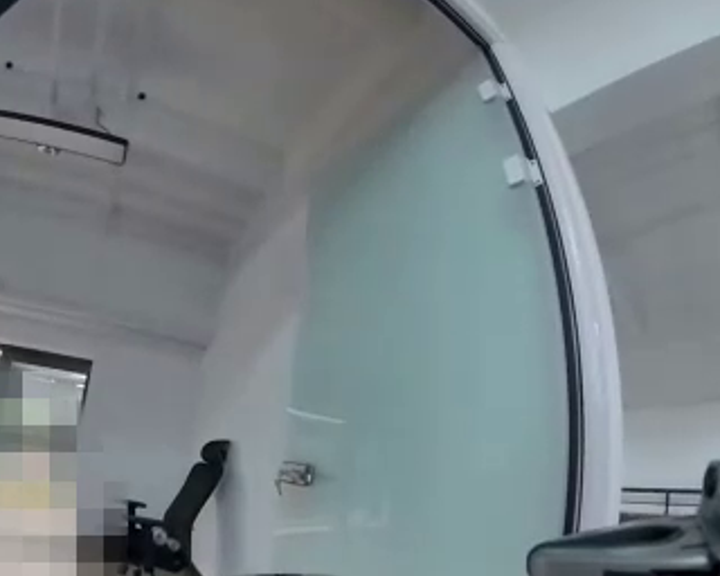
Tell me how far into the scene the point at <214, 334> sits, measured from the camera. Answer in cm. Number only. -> 287.1
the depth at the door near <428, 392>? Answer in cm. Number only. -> 79.8
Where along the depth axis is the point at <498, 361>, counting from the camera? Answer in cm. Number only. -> 71.2
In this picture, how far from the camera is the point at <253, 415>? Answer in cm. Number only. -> 174.6
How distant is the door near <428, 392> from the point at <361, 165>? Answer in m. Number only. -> 0.961
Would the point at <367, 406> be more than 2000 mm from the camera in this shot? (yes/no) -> No
